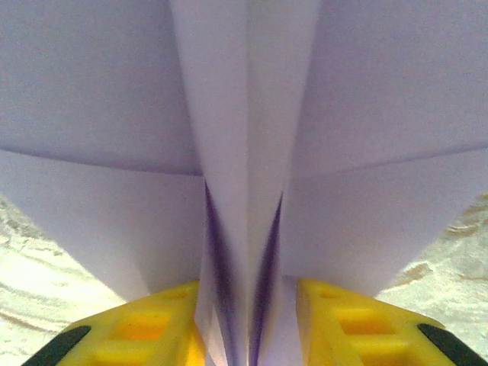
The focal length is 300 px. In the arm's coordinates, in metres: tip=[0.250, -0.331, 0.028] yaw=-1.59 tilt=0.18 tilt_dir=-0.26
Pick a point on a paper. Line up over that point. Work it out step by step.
Paper: at (162, 122)
Where the gripper would land: (251, 289)
Offset right in the picture ~ -0.026 m
Offset up in the picture ~ 0.053 m
Picture right, in the arm's axes = (cos(yaw), sin(yaw)) = (cos(-1.59), sin(-1.59)) = (-0.019, -1.000)
Picture up, in the arm's axes = (-sin(yaw), cos(yaw)) = (1.000, -0.019)
Move = offset right * picture right + offset up * picture up = -0.026 * (-0.019, -1.000) + 0.053 * (1.000, -0.019) = (0.053, 0.025) m
Target = tip + move = (0.250, -0.331) + (0.053, 0.025) = (0.303, -0.306) m
Distance to move = sqrt(0.053**2 + 0.025**2) = 0.059 m
Lined up to begin with (within 0.02 m)? 0.059 >= 0.02, so no
